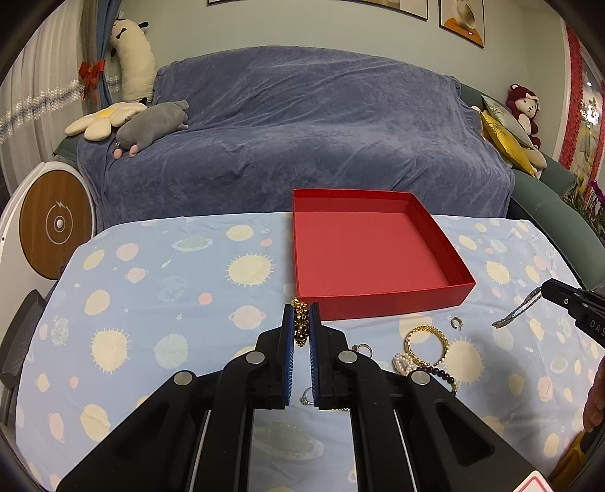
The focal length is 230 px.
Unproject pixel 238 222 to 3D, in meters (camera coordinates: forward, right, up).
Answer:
(0.418, -0.122, 0.058)

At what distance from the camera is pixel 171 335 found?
0.803 feet

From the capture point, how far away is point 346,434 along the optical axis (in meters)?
0.173

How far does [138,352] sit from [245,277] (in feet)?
0.601

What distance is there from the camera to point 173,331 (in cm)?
24.9

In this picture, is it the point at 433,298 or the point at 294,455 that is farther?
the point at 433,298

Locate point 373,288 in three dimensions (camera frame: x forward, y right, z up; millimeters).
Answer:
(313, 96, -48)

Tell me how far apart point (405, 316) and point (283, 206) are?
702 millimetres

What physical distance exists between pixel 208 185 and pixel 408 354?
864 millimetres

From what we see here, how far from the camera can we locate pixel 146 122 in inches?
30.77

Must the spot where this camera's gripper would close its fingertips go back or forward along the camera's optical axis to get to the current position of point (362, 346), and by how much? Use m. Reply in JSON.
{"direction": "forward", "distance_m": 0.117}

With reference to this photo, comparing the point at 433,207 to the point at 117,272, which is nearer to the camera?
the point at 117,272

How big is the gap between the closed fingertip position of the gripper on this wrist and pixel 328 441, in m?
0.148

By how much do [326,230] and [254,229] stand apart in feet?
0.416

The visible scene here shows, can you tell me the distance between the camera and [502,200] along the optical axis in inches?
35.25

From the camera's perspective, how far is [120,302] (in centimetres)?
26.4

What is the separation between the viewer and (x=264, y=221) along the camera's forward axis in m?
0.425

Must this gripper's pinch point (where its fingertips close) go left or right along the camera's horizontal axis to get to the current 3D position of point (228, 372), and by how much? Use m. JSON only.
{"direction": "left", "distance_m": 0.025}

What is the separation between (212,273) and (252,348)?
13.5 cm

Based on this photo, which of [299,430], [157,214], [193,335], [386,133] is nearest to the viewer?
[299,430]

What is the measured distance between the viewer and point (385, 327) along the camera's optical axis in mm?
265

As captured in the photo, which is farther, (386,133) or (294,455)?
(386,133)

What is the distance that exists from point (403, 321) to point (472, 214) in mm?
990

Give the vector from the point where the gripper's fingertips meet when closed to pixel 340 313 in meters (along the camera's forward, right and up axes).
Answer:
(0.134, 0.043, -0.034)

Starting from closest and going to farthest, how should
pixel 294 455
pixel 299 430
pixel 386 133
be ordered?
pixel 294 455, pixel 299 430, pixel 386 133

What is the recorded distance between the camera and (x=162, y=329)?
0.249m

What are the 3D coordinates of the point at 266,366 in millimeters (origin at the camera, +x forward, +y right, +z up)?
(75, -13, -39)
